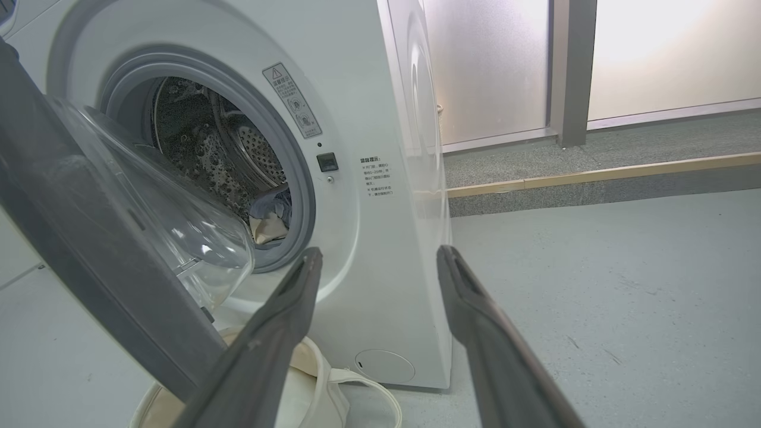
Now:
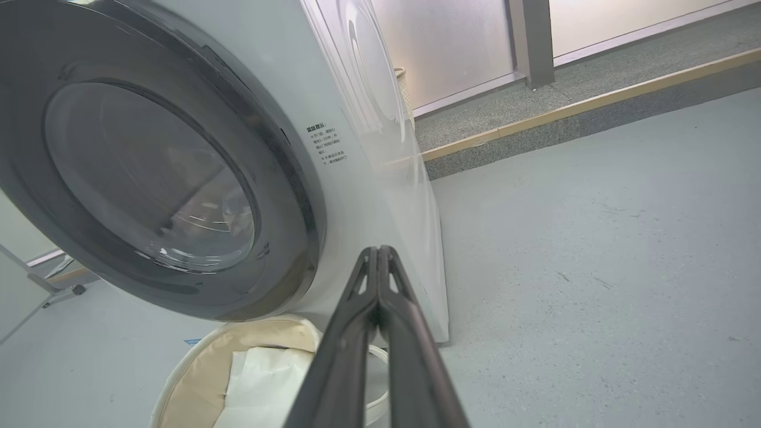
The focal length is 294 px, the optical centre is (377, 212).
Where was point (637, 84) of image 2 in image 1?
[667, 161]
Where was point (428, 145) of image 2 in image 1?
[452, 183]
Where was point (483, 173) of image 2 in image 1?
[502, 221]
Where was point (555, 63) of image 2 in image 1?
[588, 126]
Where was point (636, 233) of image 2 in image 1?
[651, 312]
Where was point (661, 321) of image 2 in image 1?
[668, 407]
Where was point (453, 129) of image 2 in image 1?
[479, 172]
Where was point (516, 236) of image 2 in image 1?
[529, 292]
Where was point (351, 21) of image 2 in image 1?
[416, 64]
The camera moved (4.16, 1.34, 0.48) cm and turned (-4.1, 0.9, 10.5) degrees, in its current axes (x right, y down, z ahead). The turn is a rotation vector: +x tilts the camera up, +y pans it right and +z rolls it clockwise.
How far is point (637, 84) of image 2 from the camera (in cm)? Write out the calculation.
Same point in image 1: (667, 161)
Lens distortion: too large to triangulate
Estimated depth ≈ 85.5 cm
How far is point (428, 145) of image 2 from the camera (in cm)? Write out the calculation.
Same point in image 1: (452, 183)
Lens distortion: small
Without the rotation = (452, 183) rotated by (4.1, -0.9, -10.5) degrees = (439, 149)
Disparity in x = 439 − 428 = 11 px
Pixels from centre = 439 − 377 = 62 px
Depth = (focal length × move right − pixels from centre × move ahead) / disparity = (294 × 4.16 − 62 × 0.48) / 11 = (1223.04 − 29.76) / 11 = 1193.28 / 11 = 108.5 cm
